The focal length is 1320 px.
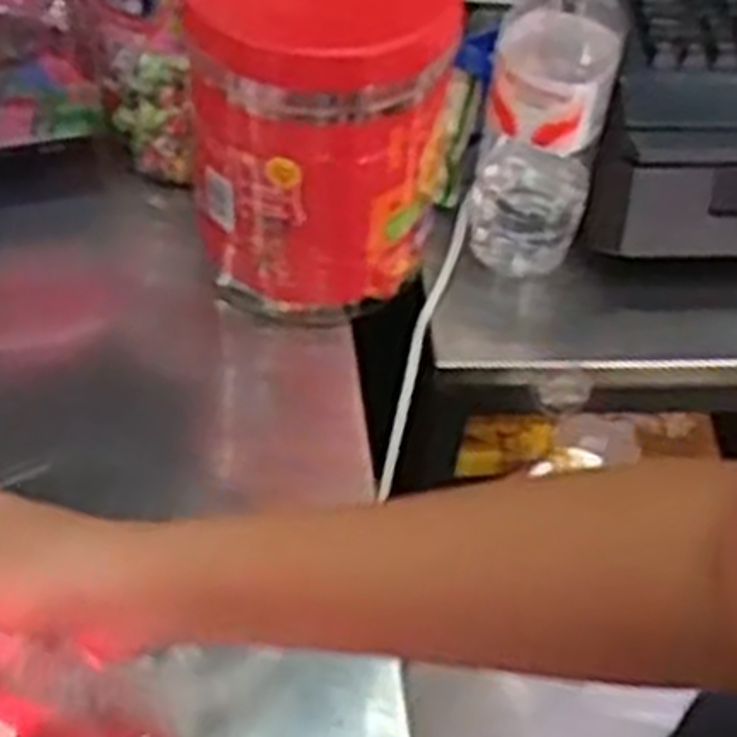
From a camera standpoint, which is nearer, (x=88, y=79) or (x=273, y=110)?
(x=273, y=110)

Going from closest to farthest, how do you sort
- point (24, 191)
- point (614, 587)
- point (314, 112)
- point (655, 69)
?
1. point (614, 587)
2. point (314, 112)
3. point (655, 69)
4. point (24, 191)

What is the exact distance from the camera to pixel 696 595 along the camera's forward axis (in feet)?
1.47

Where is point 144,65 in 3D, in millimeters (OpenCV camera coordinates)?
(-144, -193, 850)

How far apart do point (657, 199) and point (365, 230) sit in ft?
0.60

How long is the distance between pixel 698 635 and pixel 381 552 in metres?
0.11

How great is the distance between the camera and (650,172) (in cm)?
80.5

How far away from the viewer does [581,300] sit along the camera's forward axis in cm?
85.7

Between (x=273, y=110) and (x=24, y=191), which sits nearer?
(x=273, y=110)

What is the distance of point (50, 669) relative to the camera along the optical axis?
51.5 centimetres

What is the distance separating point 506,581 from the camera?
46.3 cm

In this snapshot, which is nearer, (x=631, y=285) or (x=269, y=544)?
(x=269, y=544)

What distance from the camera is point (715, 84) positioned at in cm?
81.0

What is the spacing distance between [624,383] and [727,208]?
122 mm

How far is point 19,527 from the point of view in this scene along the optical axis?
19.88 inches

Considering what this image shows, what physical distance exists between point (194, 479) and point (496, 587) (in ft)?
1.12

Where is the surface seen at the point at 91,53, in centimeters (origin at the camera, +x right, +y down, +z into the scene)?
(-17.8, -20.1, 84.8)

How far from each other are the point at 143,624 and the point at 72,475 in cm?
28.6

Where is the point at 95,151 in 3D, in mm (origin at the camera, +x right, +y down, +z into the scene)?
(-187, -148, 903)

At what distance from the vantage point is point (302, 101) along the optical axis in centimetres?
68.8

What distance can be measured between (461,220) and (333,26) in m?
0.20

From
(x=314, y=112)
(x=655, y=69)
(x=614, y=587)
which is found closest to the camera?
(x=614, y=587)

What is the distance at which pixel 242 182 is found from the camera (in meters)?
0.75
